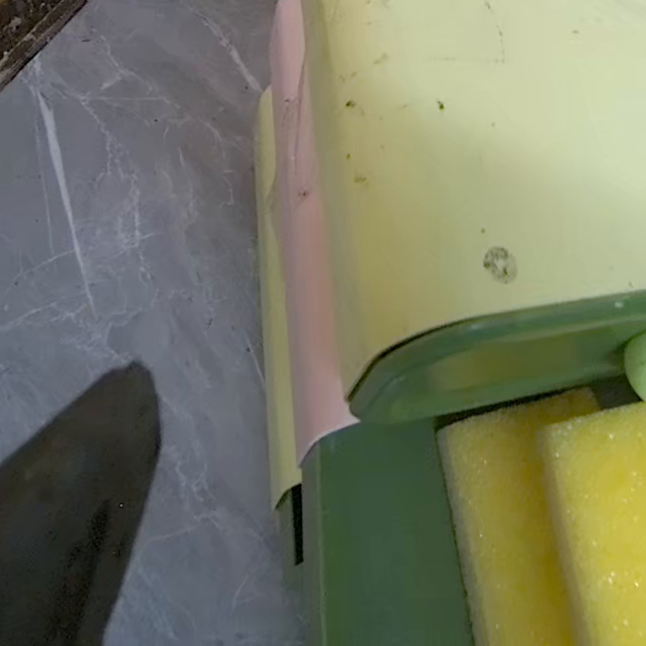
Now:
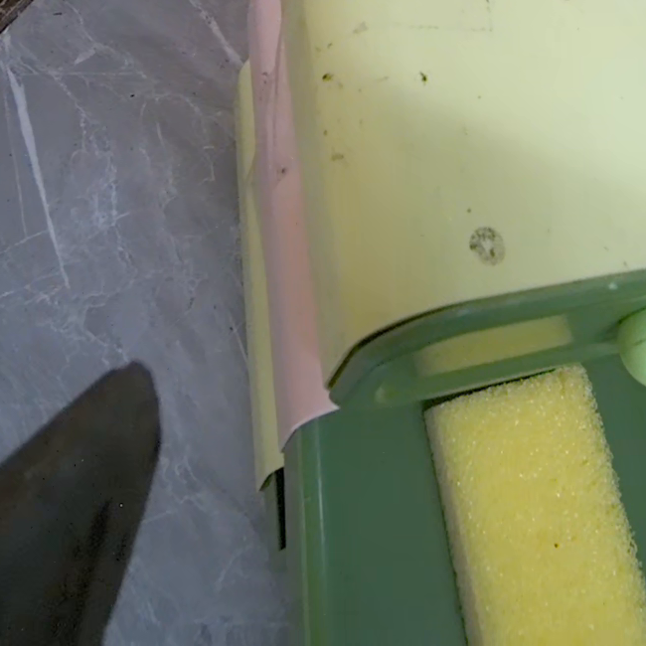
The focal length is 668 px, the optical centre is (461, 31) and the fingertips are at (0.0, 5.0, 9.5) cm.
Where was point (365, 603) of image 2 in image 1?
[378, 619]
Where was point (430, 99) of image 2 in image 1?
[447, 126]
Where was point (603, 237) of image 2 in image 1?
[610, 257]
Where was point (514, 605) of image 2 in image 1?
[525, 624]
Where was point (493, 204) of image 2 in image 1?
[506, 225]
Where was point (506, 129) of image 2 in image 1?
[518, 155]
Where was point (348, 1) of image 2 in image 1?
[370, 33]
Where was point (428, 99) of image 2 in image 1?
[445, 126]
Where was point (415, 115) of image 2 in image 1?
[433, 141]
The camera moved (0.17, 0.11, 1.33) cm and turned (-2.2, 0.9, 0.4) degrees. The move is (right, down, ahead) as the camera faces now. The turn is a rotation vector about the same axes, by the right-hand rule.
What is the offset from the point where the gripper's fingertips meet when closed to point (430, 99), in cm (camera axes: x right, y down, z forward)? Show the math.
In image 1: (447, 126)
Lens distortion: small
Corrected for the turn = (447, 126) rotated by (2.2, -0.9, -0.4) degrees = (437, 100)
Shift in x = 437 - 430 = 7 px, too small to triangulate
Estimated depth: about 18.9 cm
Right of the camera = (x - centre x) * depth / focal length = (430 - 461) * 18.9 / 668 = -0.9 cm
Down from the camera = (y - centre y) * depth / focal length = (99 - 31) * 18.9 / 668 = 1.9 cm
Offset = (right, down, depth) - fingertips = (-0.9, 1.9, 18.9) - (0.0, 5.0, 9.5) = (-0.9, -3.1, 9.4) cm
Would closing now pinch that exact spot? no
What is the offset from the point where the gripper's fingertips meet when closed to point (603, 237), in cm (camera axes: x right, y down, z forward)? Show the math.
In image 1: (610, 257)
Lens distortion: small
Corrected for the turn = (610, 257) rotated by (2.2, -0.9, -0.4) degrees = (599, 227)
Shift in y = 227 - 237 = -10 px
Pixels from centre = 227 - 31 = 196 px
Depth = (focal length * move down - pixels from centre * move ahead) / shift = (668 * 0.11 - 196 * 1.33) / (-10) = (73.48 - 260.68) / (-10) = -187.2 / (-10) = 18.7 cm
Right of the camera: about 4.0 cm
Down from the camera: about 5.4 cm
Offset = (right, down, depth) - fingertips = (4.0, 5.4, 18.7) - (0.0, 5.0, 9.5) = (4.0, 0.4, 9.2) cm
Would closing now pinch that exact spot? no
